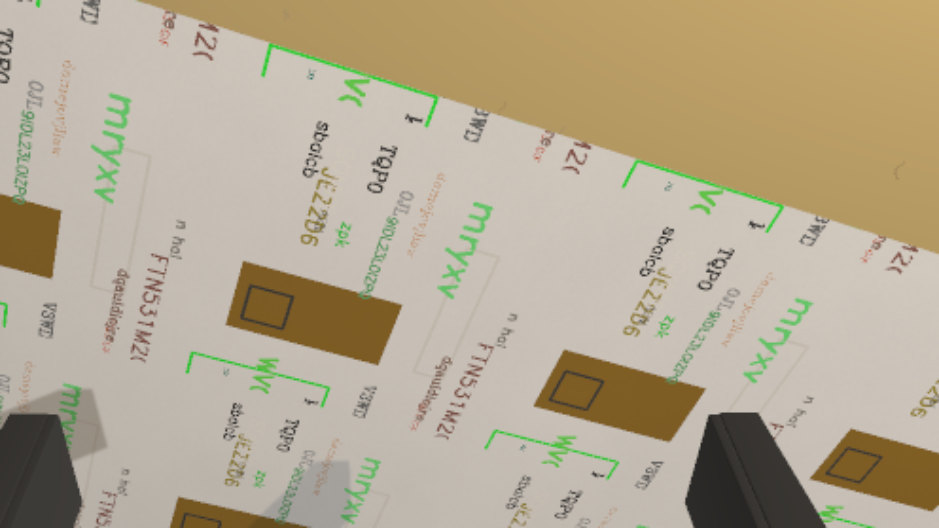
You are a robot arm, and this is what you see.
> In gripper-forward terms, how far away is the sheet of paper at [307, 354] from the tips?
68 millimeters
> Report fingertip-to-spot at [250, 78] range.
78 millimeters
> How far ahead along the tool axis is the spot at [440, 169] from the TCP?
68 millimeters
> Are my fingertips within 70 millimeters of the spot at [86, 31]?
No
